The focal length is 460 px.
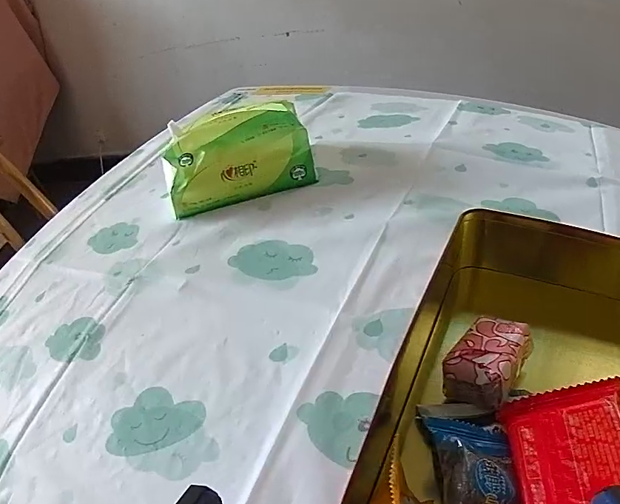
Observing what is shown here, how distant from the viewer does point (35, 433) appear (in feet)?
0.834

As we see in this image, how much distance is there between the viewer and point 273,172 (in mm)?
400

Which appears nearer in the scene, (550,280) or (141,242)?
(550,280)

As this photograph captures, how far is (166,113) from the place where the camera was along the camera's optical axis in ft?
5.616

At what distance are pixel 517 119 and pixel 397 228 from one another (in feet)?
0.912

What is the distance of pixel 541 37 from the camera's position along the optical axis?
0.967 metres

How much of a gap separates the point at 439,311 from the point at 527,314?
2.41 inches

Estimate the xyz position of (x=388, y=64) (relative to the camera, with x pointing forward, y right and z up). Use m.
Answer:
(1.219, 0.192, 0.545)

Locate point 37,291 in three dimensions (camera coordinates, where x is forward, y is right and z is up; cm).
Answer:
(38.4, -26.4, -2.1)

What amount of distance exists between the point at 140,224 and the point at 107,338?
0.482 feet

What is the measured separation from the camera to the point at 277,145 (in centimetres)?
39.3

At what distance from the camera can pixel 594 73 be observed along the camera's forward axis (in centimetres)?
93.9

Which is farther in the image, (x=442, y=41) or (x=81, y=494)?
(x=442, y=41)

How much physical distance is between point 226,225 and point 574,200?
299 mm

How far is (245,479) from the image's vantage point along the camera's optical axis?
206 mm

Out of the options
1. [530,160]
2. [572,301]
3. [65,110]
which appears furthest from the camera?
[65,110]

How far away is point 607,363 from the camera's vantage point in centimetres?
21.7
